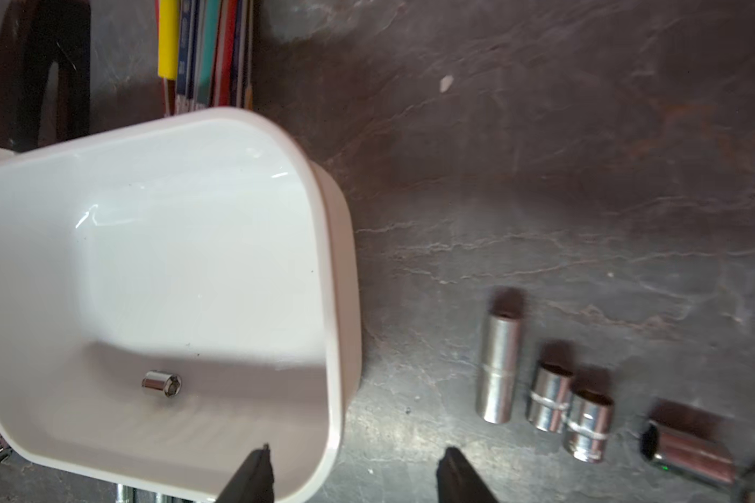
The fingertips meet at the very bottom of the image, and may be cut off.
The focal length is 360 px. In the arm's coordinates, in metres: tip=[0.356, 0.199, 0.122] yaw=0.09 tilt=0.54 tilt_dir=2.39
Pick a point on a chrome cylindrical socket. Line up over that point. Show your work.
Chrome cylindrical socket: pixel (591, 410)
Where the gripper would land: (426, 356)
Error right in the image ~ 0.073 m
Error up in the image ~ -0.010 m
Image right, in the arm's axes = (cos(yaw), sin(yaw)) = (cos(0.09), sin(0.09)) = (0.996, 0.090)
Image up, in the arm's axes = (-sin(yaw), cos(yaw)) = (-0.090, 0.996)
Move = error right * image right + error up * image up = 0.073 * (0.996, 0.090) + (-0.010) * (-0.090, 0.996) = (0.074, -0.003) m
New position = tip + move = (0.356, 0.199) + (0.074, -0.003) = (0.430, 0.196) m
Distance to move = sqrt(0.074**2 + (-0.003)**2) = 0.074 m
Lined up before the move (within 0.02 m)? 0.074 >= 0.02, so no
